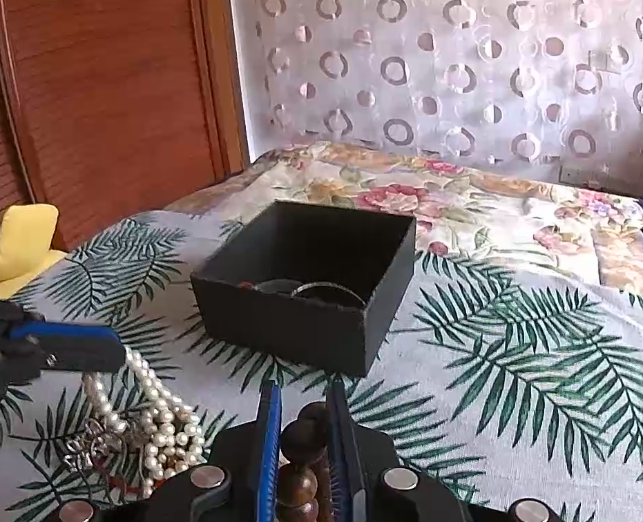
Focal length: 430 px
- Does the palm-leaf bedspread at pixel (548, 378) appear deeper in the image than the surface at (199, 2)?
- no
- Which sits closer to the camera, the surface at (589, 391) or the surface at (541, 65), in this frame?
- the surface at (589, 391)
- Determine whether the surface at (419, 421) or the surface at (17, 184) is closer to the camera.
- the surface at (419, 421)
